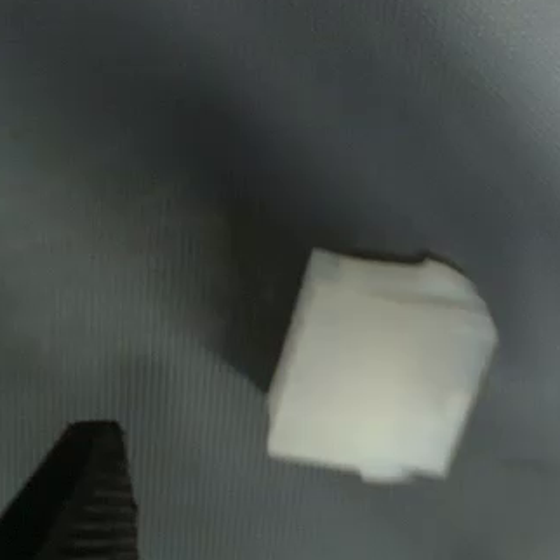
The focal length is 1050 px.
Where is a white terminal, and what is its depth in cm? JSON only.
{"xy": [381, 366], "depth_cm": 12.5}
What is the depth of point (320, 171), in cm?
12.6
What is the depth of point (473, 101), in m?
0.123
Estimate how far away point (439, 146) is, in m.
0.125
